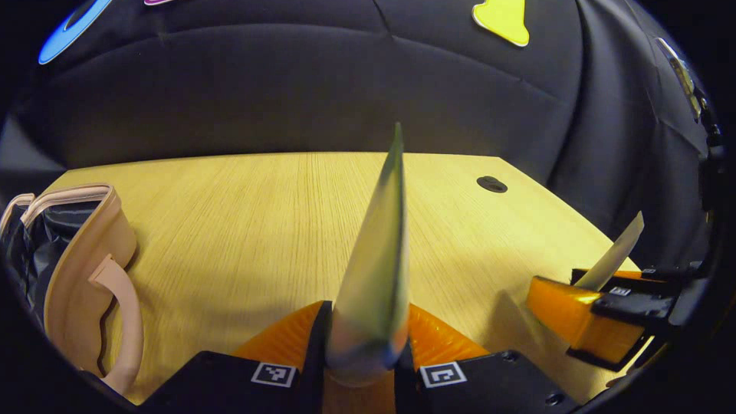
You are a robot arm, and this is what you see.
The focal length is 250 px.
Comparing the spot at pixel (414, 373) with the table at (238, 221), the object at greater depth is the table at (238, 221).
The spot at pixel (292, 275) appears at a camera distance of 0.19 metres.
In this photo, of the spot at pixel (495, 261) and the spot at pixel (461, 224), the more distant one is the spot at pixel (461, 224).
